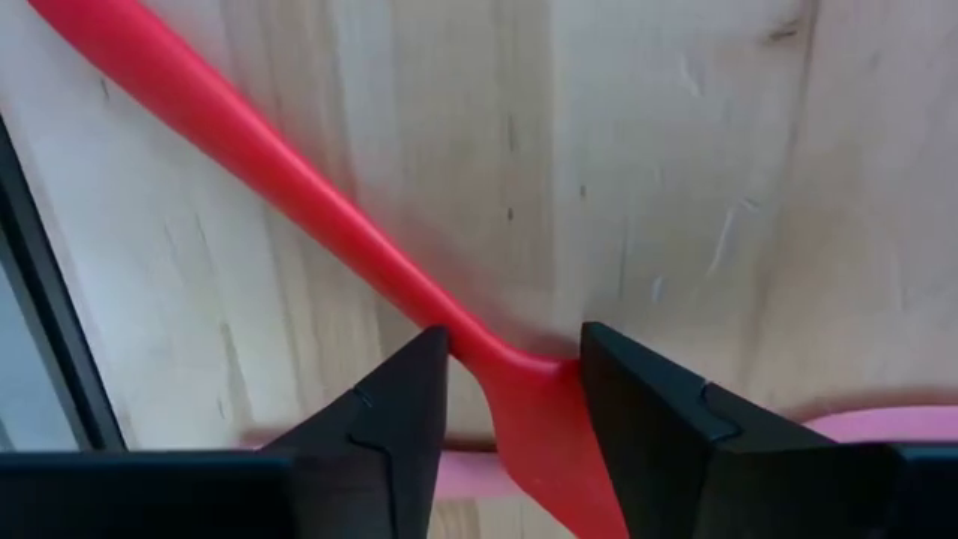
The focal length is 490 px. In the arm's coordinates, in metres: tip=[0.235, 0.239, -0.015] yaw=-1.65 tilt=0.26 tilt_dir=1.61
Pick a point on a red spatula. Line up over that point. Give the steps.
Red spatula: pixel (270, 177)
Spot straight below the gripper: (523, 349)
Offset right in the image ≈ -0.047 m
Offset up in the image ≈ 0.039 m
Image right, in the arm's axes = (cos(yaw), sin(yaw)) = (cos(-1.65), sin(-1.65)) = (-0.079, -0.997)
Image up, in the arm's axes = (-sin(yaw), cos(yaw)) = (0.997, -0.079)
Move = offset right × image right + offset up × image up = -0.047 × (-0.079, -0.997) + 0.039 × (0.997, -0.079) = (0.043, 0.044) m
Target = tip + move = (0.235, 0.239) + (0.043, 0.044) = (0.278, 0.283) m
Distance to move = √(0.043² + 0.044²) = 0.062 m
Already lined up (within 0.02 m)? 0.062 ≥ 0.02, so no
